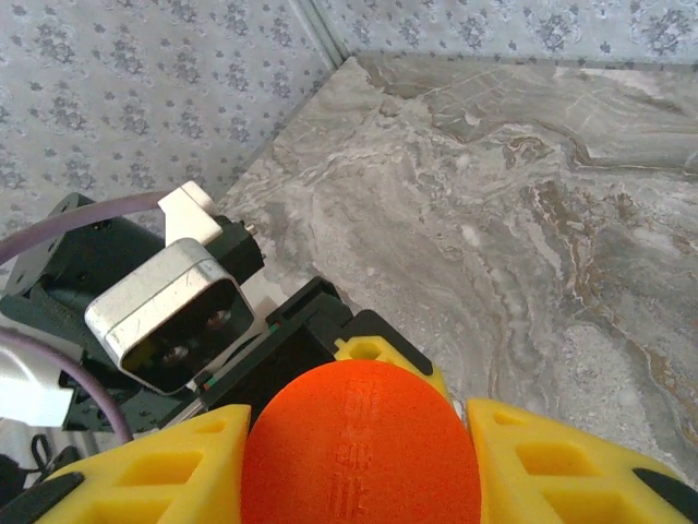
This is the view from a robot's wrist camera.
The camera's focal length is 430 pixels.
Operator: Would a small leftward step of the gripper, as seen by the wrist camera, shrink its side-to-side gap to the marble?
Robot: no
Operator: If you push the marble toward the centre of the photo, on which side of it are you, left or right?
Robot: right
Operator: Which of the marble or the orange cap at pixel (357,442) survives longer if the picture is cropped downward from its top?
Robot: the orange cap
Operator: If a lamp at the camera lit two equally pale objects, which would get less light, the orange cap at pixel (357,442) or the marble?
Robot: the marble
Operator: Suppose we store range-from-camera for the marble and the orange cap at pixel (357,442). Which gets the maximum of the two ranges, the marble or the orange cap at pixel (357,442)?
Robot: the marble
